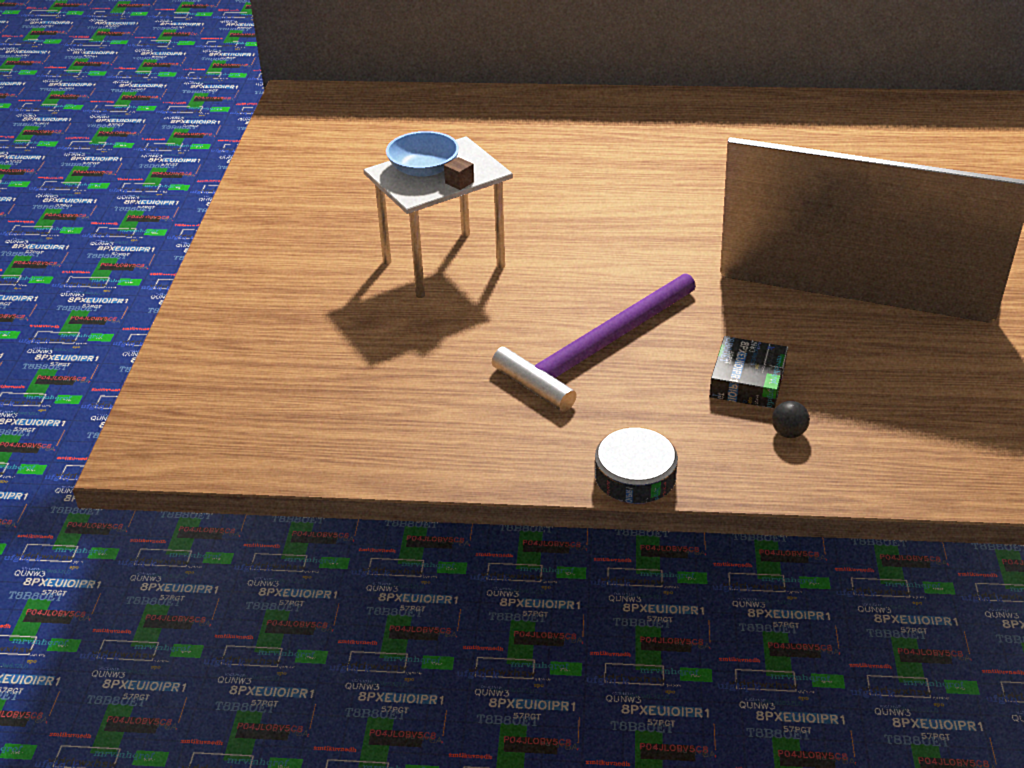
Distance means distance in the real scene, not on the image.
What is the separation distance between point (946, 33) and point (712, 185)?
0.472 meters

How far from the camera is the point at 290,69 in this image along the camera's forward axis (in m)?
2.094

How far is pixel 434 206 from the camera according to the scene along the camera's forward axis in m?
1.801

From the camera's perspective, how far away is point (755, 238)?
158.9cm

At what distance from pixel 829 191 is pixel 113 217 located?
1942 millimetres

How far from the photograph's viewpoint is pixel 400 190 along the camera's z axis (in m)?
1.573

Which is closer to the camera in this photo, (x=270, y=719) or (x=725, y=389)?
(x=725, y=389)

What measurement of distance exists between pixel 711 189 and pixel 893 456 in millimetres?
562

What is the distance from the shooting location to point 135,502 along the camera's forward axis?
1.388 m

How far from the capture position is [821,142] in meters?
1.913

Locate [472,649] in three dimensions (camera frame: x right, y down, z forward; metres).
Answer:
(-0.060, 0.401, 1.994)

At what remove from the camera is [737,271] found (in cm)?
163.8

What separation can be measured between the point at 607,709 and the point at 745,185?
2.634ft

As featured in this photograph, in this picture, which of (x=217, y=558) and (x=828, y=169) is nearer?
(x=828, y=169)

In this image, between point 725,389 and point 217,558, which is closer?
point 725,389

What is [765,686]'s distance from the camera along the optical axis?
1.928 meters

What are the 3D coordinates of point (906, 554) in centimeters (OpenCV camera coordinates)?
(63.5, 27.5, 212.4)
